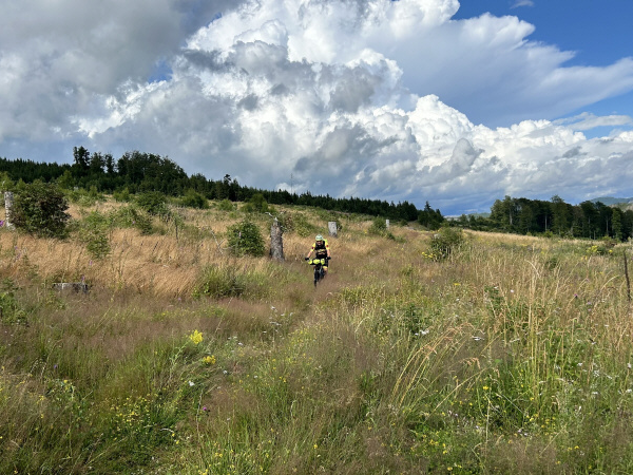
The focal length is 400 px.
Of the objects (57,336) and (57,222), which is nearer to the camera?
(57,336)

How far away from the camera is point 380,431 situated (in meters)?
2.88

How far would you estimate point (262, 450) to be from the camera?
8.42 feet

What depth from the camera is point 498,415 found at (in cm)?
329

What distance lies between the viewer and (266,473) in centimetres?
242

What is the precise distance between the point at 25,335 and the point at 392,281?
24.6 ft

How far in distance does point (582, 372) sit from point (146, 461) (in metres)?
3.70

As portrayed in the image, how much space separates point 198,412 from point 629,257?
547 inches

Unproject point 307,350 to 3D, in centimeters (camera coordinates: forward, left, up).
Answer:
(399, 9, -114)

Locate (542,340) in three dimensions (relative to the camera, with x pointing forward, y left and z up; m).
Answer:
(4.15, -2.33, -1.06)

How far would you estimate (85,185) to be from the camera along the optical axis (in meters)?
57.4

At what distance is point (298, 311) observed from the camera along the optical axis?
7390 mm

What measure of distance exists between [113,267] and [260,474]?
6855 mm

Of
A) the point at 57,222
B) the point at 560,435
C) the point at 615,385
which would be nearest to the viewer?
the point at 560,435

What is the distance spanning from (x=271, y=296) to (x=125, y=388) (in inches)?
208

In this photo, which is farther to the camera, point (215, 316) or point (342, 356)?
point (215, 316)

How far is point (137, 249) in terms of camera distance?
403 inches

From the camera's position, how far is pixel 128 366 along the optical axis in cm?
392

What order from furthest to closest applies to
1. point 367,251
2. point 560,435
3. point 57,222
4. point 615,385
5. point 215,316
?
point 367,251, point 57,222, point 215,316, point 615,385, point 560,435

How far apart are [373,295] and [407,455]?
5.71m

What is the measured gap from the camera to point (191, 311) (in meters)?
6.33

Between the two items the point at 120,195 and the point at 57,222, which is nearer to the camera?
the point at 57,222

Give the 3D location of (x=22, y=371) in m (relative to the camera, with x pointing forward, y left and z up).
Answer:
(3.31, 2.46, -1.12)
